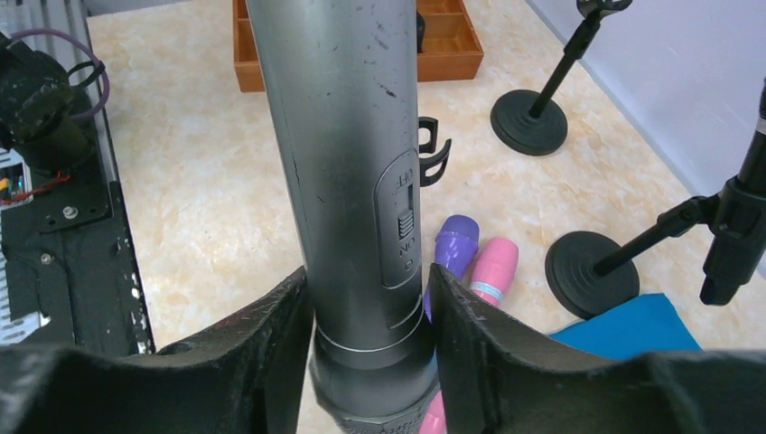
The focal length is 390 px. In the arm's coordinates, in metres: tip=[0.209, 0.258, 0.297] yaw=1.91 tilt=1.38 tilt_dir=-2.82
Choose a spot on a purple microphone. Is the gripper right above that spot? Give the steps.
Purple microphone: at (458, 234)
Where the gripper would land: (372, 273)
Offset right in the picture ≈ 0.118 m
Offset up in the picture ≈ 0.139 m
Picture right, in the arm's axes = (cos(yaw), sin(yaw)) = (cos(1.91), sin(1.91)) = (-0.333, 0.943)
Picture up, in the arm's axes = (-sin(yaw), cos(yaw)) = (-0.943, -0.333)
Move = offset right × picture right + offset up × picture up = 0.118 × (-0.333, 0.943) + 0.139 × (-0.943, -0.333) = (-0.170, 0.065) m
Target = tip + move = (0.209, 0.258) + (-0.170, 0.065) = (0.039, 0.323) m
Distance to move = √((-0.170)² + 0.065²) = 0.182 m
Lined up (within 0.02 m)? 0.182 ≥ 0.02, so no
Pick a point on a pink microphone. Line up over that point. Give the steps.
Pink microphone: at (493, 270)
Where the gripper would land: (372, 273)
Offset right in the picture ≈ 0.157 m
Offset up in the picture ≈ 0.102 m
Picture right, in the arm's axes = (cos(yaw), sin(yaw)) = (cos(1.91), sin(1.91)) = (-0.333, 0.943)
Picture up, in the arm's axes = (-sin(yaw), cos(yaw)) = (-0.943, -0.333)
Move = offset right × picture right + offset up × picture up = 0.157 × (-0.333, 0.943) + 0.102 × (-0.943, -0.333) = (-0.148, 0.114) m
Target = tip + move = (0.209, 0.258) + (-0.148, 0.114) = (0.061, 0.372) m
Distance to move = √((-0.148)² + 0.114²) = 0.187 m
Already lined up (within 0.02 m)? 0.187 ≥ 0.02, so no
